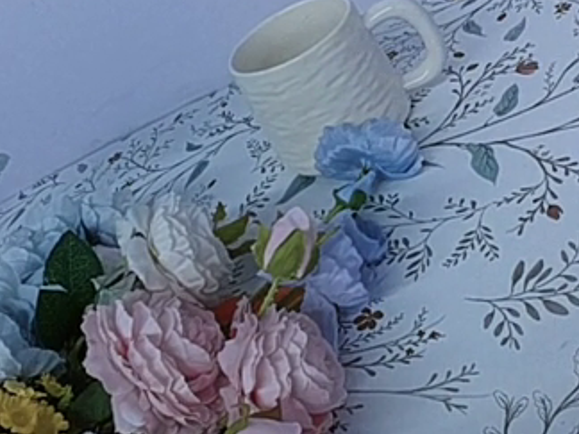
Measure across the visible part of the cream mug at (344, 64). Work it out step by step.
Physical span ≈ 12.6 cm
Endpoints: (256, 117), (428, 14)
Span in pixels = √((428 − 256)² + (117 − 14)²) = 200 px
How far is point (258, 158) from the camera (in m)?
0.458
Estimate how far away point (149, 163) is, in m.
0.557
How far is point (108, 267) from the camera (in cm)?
34.2
